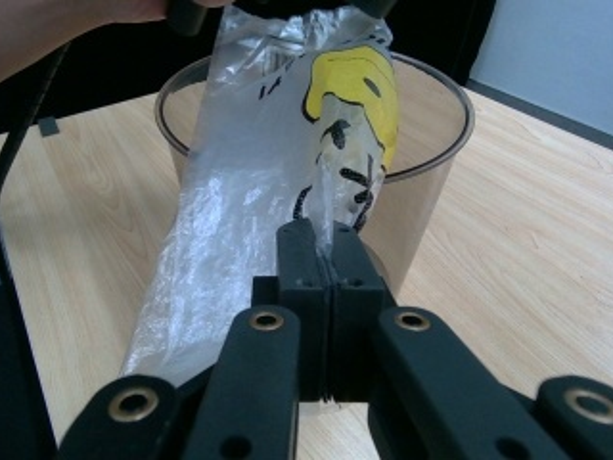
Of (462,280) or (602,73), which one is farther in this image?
(602,73)

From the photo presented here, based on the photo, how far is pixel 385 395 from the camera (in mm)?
71

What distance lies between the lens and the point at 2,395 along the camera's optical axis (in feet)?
0.990

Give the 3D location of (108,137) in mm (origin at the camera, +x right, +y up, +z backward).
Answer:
(-239, 112, -484)

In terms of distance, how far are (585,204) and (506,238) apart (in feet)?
0.352

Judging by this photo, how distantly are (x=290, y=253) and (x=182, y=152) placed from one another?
0.357 ft

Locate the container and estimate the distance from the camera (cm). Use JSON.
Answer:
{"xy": [431, 163], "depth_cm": 18.5}

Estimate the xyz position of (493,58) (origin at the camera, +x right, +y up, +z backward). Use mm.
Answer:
(784, 724, -1807)

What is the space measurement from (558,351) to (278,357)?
0.300 meters

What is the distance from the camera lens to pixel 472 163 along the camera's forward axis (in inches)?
18.34

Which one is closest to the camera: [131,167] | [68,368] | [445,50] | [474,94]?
[68,368]

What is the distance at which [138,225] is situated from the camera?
371mm

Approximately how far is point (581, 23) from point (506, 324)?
1677 mm

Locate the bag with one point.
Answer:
[253, 192]

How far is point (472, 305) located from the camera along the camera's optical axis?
32.2cm

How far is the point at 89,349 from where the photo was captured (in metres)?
0.278

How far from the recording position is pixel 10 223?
0.368 metres

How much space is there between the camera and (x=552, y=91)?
1.703m
